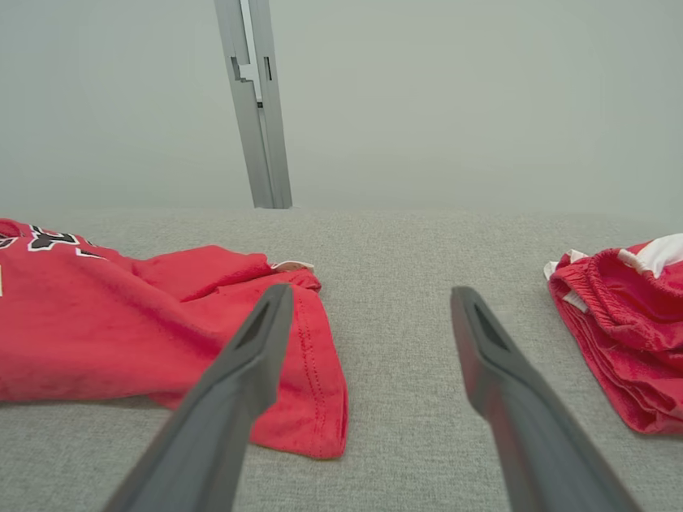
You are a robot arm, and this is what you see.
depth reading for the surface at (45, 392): 22.5 cm
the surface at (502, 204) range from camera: 75.1 cm
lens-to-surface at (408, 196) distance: 76.3 cm
